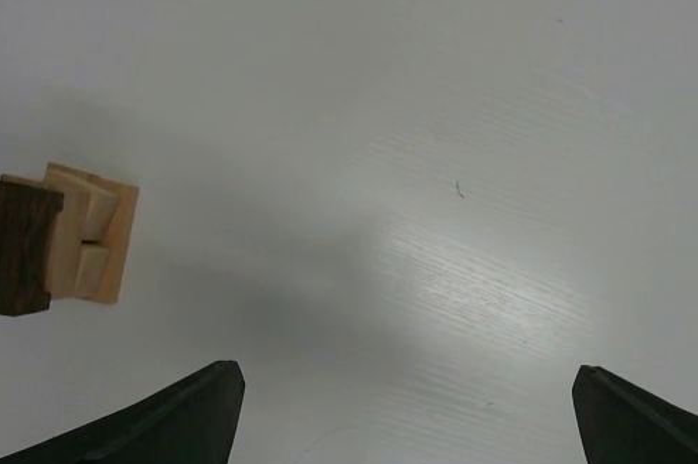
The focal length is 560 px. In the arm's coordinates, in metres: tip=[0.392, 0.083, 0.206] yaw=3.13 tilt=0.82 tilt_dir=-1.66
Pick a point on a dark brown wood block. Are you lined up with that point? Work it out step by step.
Dark brown wood block: at (4, 219)
Where the gripper would land if it went straight down: (377, 319)
Error right in the picture ≈ -0.168 m
Error up in the picture ≈ 0.052 m
Picture right, in the arm's axes = (cos(yaw), sin(yaw)) = (cos(3.13), sin(3.13)) = (-1.000, 0.012)
Picture up, in the arm's axes = (-sin(yaw), cos(yaw)) = (-0.012, -1.000)
Move = error right × picture right + error up × picture up = -0.168 × (-1.000, 0.012) + 0.052 × (-0.012, -1.000) = (0.167, -0.054) m
Target = tip + move = (0.392, 0.083) + (0.167, -0.054) = (0.559, 0.029) m
Distance to move = √(0.167² + (-0.054)²) = 0.176 m
Lined up (within 0.02 m)? 0.176 ≥ 0.02, so no
